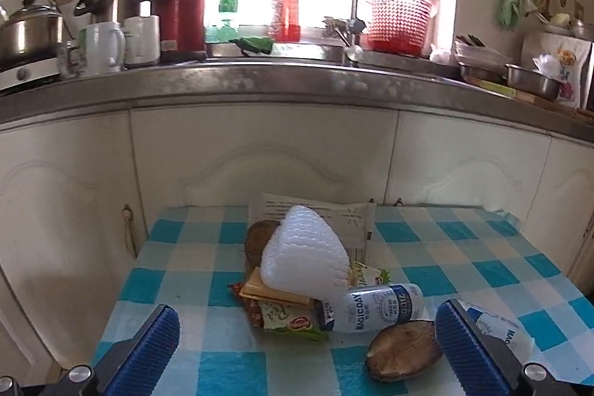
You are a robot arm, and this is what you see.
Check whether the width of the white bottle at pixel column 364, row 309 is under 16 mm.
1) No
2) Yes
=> 1) No
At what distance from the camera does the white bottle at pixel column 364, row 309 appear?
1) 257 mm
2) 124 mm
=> 1) 257 mm
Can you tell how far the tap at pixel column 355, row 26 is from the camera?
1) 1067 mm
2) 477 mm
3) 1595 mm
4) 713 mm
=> 4) 713 mm
